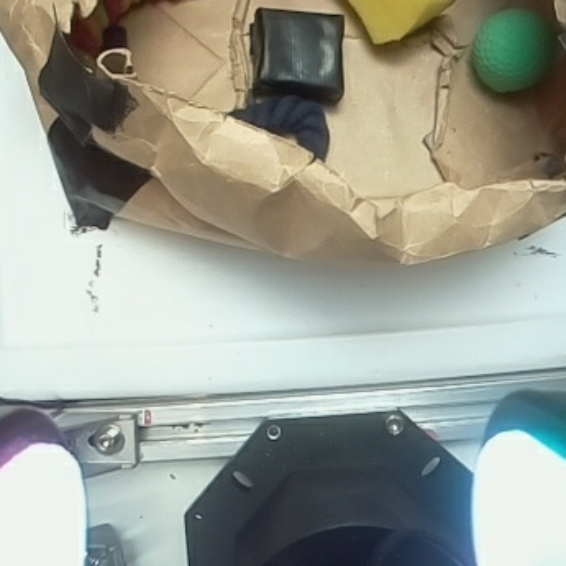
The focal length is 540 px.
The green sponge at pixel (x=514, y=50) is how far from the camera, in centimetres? 26.8 centimetres, roughly.
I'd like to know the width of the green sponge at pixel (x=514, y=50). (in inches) My estimate is 1.6 inches.
